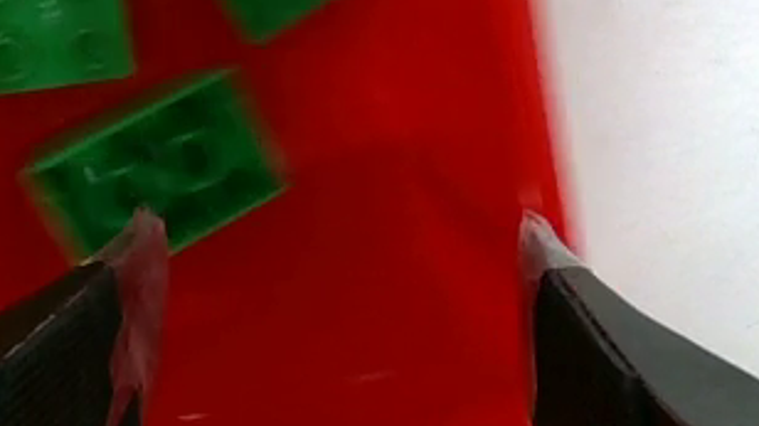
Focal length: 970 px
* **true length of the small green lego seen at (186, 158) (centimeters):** 4.7
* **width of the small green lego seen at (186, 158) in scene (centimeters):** 3.2
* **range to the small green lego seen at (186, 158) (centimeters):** 21.3
